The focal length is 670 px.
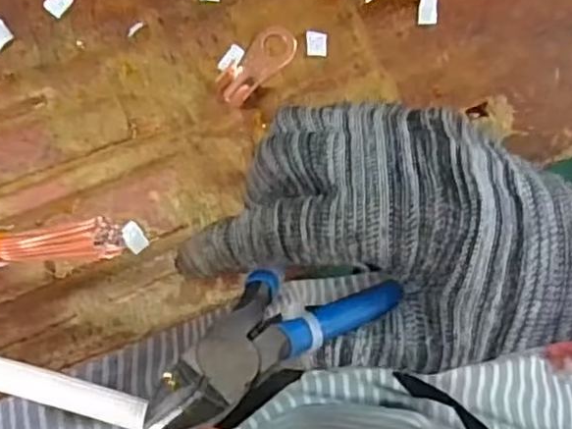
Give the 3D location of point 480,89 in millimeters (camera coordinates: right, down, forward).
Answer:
(86, -56, 306)

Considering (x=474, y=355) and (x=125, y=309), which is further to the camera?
(x=125, y=309)

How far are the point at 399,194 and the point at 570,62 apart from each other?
16.0 centimetres

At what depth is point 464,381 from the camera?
1.487 feet

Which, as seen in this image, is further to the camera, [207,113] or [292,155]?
[207,113]

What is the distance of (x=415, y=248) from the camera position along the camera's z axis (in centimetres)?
19.8

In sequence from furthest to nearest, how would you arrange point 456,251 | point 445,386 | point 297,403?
point 445,386, point 297,403, point 456,251

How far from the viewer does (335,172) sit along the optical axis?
0.213 metres

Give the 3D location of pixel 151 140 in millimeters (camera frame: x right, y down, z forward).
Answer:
(-59, -32, 288)

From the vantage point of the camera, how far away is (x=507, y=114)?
304 millimetres

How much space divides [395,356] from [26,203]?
6.54 inches

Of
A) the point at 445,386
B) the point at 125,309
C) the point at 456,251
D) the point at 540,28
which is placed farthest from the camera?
the point at 445,386

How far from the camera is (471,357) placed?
219 mm

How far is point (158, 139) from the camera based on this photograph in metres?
0.289

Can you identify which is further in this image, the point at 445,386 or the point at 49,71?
the point at 445,386

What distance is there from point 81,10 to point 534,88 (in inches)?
8.04

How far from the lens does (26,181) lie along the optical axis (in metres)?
0.282

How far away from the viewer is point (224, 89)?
0.293 m

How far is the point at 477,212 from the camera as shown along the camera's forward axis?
0.656 ft

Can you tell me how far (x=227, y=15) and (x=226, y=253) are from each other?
0.133 metres

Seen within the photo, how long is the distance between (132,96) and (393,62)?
117mm

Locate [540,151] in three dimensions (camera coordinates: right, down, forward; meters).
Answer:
(0.111, -0.028, 0.305)

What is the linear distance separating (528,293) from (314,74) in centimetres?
13.8
